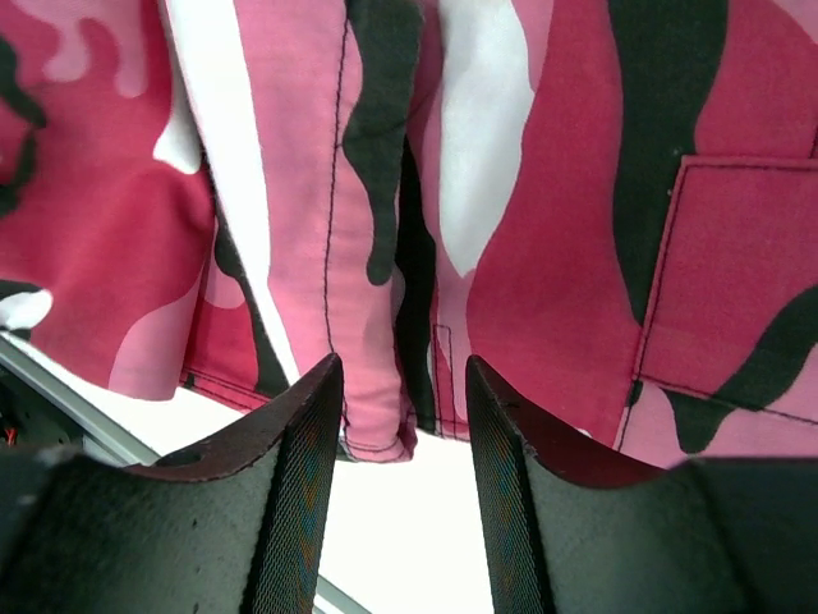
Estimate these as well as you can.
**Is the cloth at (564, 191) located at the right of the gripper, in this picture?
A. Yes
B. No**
A.

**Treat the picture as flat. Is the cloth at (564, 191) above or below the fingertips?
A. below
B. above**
B.

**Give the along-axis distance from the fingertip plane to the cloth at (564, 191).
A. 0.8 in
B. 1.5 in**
B.

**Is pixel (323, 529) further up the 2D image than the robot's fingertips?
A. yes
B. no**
B.

